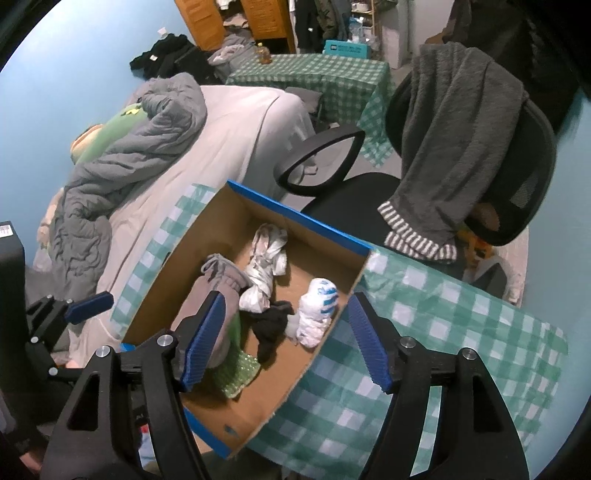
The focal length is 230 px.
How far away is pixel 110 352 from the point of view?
0.07 meters

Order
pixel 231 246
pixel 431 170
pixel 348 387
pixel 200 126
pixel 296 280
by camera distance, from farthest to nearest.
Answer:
pixel 200 126 > pixel 431 170 > pixel 231 246 > pixel 296 280 > pixel 348 387

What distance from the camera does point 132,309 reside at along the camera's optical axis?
385 mm

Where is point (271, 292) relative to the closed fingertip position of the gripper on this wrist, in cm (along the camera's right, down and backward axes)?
(-2.2, 4.1, -19.6)

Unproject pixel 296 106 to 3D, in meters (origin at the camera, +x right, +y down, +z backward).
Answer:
(0.051, -0.668, -1.009)

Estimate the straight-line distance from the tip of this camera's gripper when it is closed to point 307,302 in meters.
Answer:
0.17

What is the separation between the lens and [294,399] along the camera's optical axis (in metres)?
0.28

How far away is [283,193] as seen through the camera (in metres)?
1.18

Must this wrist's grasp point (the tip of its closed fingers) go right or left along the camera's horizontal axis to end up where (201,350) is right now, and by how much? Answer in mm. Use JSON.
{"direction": "left", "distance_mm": 37}

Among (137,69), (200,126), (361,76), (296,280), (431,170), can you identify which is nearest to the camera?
(296,280)

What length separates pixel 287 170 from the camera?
541mm

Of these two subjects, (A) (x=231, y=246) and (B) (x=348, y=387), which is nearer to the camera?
(B) (x=348, y=387)

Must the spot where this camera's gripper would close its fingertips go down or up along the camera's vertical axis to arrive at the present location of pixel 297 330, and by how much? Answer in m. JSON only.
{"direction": "down", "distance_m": 0.087}

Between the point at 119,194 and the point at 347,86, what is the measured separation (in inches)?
55.65

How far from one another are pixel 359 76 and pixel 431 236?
113.3cm

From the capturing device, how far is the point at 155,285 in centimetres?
28.3

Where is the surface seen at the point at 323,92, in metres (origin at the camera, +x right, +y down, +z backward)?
(0.239, -0.939, -1.228)

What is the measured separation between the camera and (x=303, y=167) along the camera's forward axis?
49.51 inches

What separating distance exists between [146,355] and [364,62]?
1786 millimetres

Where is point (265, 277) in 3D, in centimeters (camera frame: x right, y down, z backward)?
(-2.9, 5.5, -32.5)

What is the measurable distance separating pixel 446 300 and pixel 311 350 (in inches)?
8.72

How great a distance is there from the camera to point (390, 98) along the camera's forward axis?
119.6 cm

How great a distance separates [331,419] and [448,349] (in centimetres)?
20.3

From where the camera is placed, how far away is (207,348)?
9.1cm

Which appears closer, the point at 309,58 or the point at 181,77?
the point at 181,77

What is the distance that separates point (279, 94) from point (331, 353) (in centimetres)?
115.7
